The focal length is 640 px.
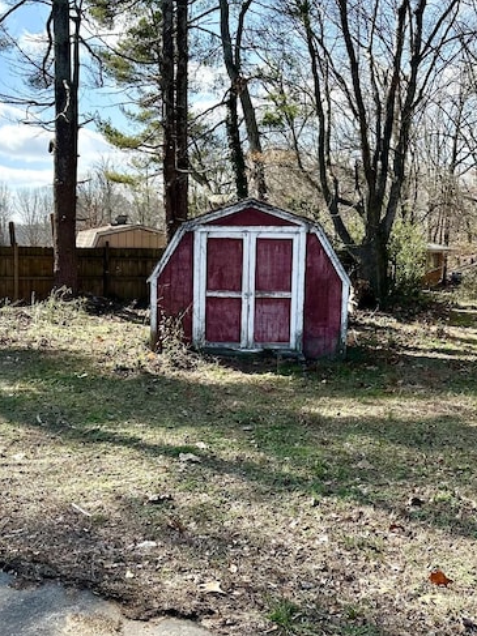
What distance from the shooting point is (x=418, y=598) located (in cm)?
285

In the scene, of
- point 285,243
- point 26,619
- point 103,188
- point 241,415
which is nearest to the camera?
point 26,619

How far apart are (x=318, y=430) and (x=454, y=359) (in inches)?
180

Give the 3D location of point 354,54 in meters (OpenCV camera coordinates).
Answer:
(2.44, -5.58, 13.81)

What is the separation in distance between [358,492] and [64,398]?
11.5 feet

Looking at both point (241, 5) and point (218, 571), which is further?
point (241, 5)

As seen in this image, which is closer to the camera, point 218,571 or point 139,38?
point 218,571

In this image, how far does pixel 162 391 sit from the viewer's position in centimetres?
709

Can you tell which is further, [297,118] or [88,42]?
[297,118]

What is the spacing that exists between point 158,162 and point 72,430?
1104 centimetres

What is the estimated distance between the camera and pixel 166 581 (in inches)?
114

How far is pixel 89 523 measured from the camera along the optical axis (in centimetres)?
348

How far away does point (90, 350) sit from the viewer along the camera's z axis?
9395 mm

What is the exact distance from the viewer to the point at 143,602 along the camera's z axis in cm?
273

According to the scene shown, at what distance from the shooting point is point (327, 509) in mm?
3814

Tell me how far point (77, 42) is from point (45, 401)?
31.2 ft

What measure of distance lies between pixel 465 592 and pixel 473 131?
89.3 ft

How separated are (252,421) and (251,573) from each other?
295 centimetres

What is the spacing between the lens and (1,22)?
12442 millimetres

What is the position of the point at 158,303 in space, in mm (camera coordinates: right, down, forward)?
(-1175, -206, 9319)

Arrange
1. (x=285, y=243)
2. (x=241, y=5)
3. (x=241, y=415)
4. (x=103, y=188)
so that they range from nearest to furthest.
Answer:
(x=241, y=415) → (x=285, y=243) → (x=241, y=5) → (x=103, y=188)

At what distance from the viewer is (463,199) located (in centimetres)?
2499

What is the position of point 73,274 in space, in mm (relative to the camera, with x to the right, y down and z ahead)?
(-3642, -945, 13963)
